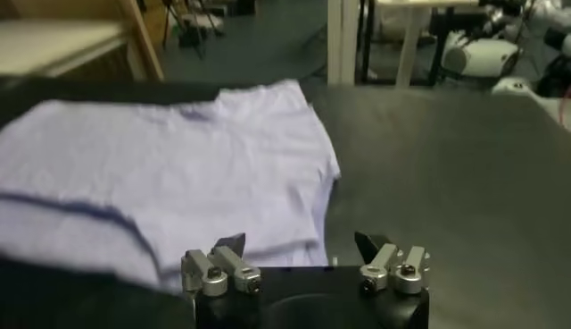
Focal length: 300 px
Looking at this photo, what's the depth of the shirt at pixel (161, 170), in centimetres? 39.3 centimetres
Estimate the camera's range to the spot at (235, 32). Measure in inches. 156.5 inches
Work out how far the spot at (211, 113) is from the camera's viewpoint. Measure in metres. 0.507 metres
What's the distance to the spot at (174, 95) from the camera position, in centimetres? 58.1 centimetres
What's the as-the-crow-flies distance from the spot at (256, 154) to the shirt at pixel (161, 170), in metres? 0.130 metres
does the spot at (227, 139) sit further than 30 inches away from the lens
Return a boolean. false
